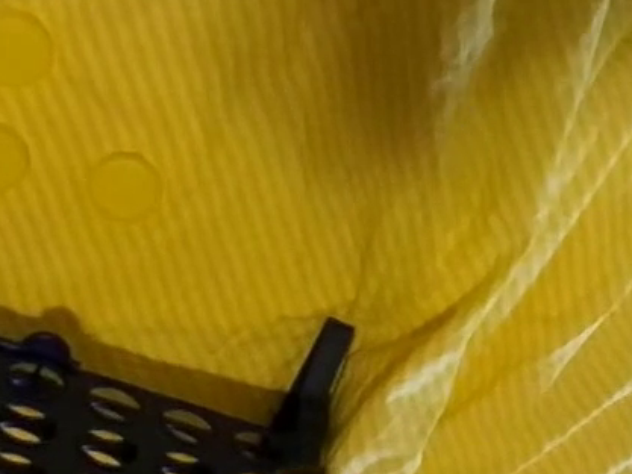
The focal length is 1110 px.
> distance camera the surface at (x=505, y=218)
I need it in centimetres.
Close to 49.3 cm.
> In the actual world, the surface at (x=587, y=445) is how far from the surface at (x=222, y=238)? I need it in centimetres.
They're about 22.3 cm apart.
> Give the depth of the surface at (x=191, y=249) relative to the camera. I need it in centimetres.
Estimated at 53.6 cm.
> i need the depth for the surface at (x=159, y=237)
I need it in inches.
Roughly 21.0 in.
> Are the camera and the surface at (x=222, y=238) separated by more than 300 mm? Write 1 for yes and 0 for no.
1
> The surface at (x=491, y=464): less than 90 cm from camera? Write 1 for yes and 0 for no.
1
